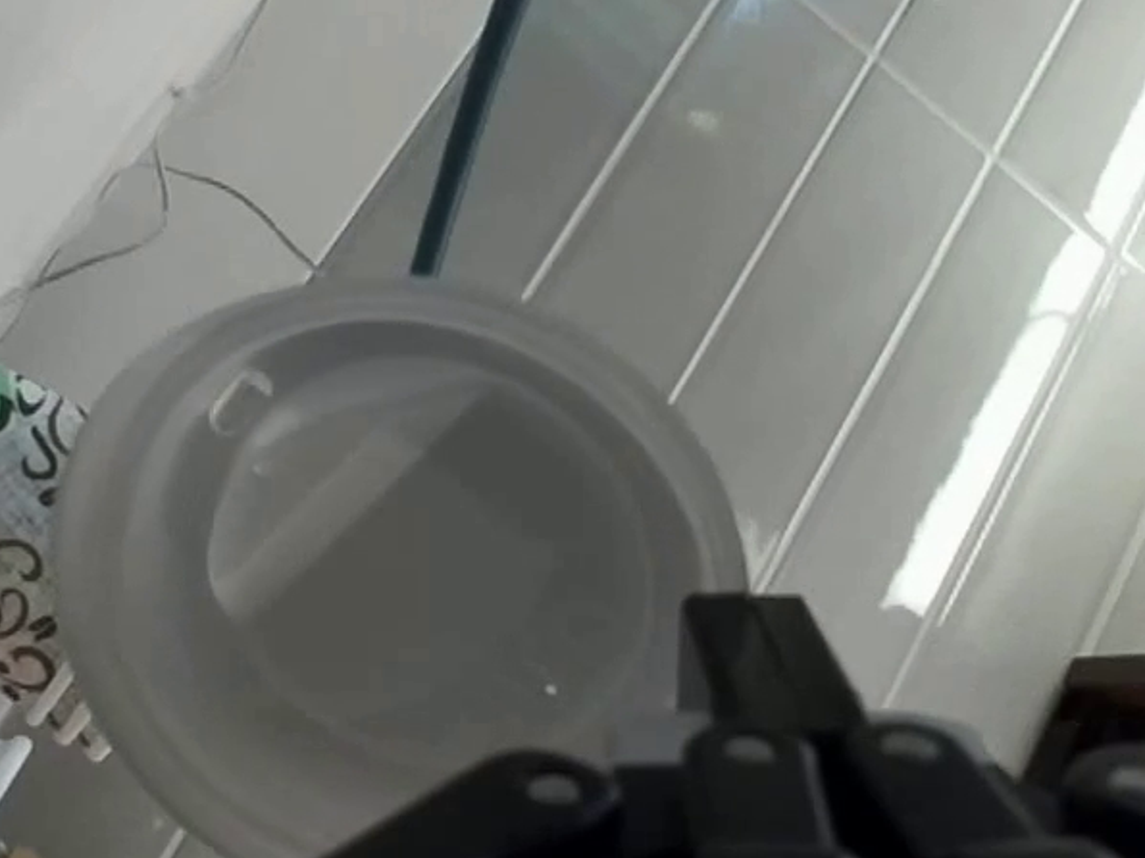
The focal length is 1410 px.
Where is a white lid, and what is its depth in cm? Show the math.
Location: (391, 533)
Edge pixels: (70, 659), (688, 433)
Span in pixels = √((688 - 70)² + (659 - 433)²) = 658 px
Real span ≈ 8.8 cm
Distance from the camera = focal length × real span / span in pixels = 1410 × 8.8 / 658 = 18.9 cm
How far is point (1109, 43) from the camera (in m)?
0.920
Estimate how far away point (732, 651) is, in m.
0.150
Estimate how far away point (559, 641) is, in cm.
19.6
